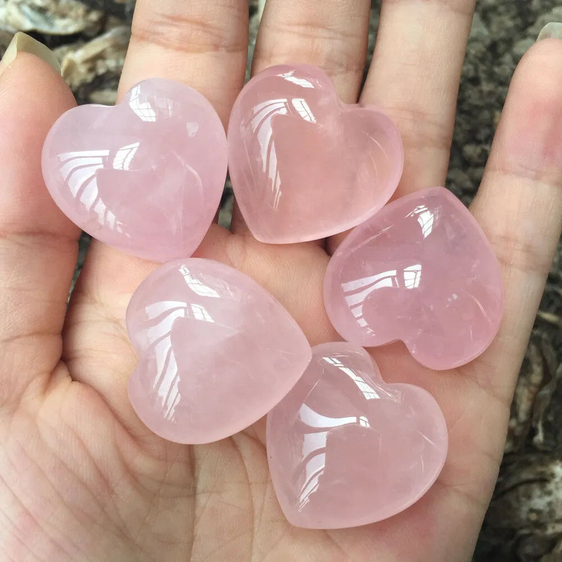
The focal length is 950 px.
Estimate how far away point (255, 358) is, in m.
0.156
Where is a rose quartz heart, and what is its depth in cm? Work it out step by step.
Pixel: (351, 442)
Edges: (282, 508), (417, 386)
Size in the image = √((417 - 282)² + (508 - 386)²) = 182 px
True size ≈ 3.0 cm
Distance = focal length · true size / size in the image = 950 · 3.0 / 182 = 15.7 cm
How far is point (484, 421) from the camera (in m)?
0.168
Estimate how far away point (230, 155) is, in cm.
17.0
